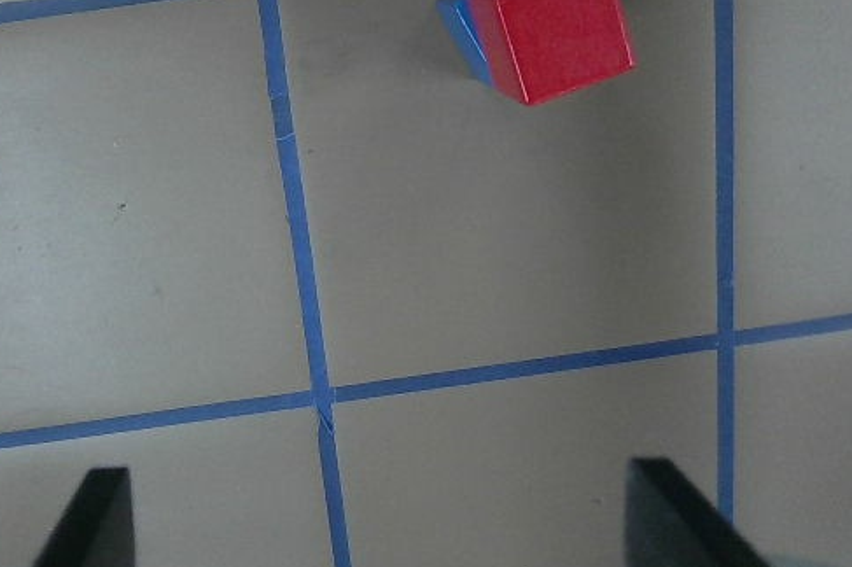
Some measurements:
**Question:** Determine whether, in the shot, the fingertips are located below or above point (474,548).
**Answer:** above

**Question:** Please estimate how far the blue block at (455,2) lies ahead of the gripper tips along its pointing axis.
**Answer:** 9.2 in

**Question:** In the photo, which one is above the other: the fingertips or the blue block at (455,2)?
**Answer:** the blue block at (455,2)

